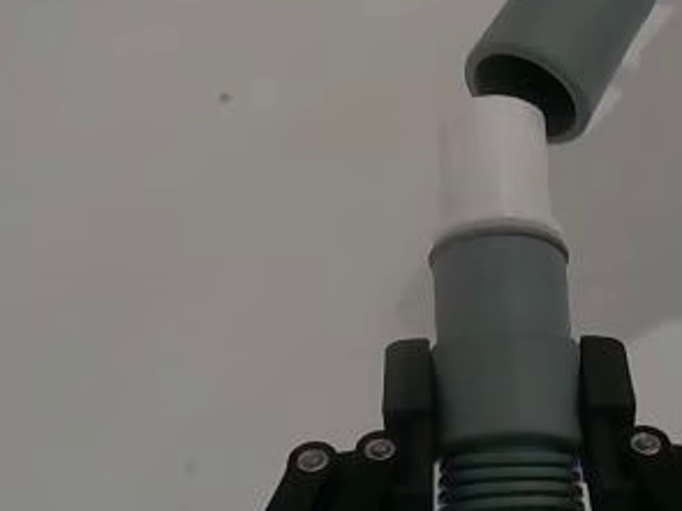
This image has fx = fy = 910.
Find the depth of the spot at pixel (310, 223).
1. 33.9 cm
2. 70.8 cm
1
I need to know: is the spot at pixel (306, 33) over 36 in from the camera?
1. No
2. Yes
1
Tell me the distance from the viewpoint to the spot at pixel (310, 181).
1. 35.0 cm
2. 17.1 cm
1
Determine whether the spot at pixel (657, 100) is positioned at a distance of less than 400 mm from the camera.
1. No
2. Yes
2
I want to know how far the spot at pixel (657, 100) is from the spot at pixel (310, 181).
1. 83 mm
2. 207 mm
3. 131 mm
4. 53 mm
3
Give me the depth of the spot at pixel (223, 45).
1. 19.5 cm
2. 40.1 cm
2
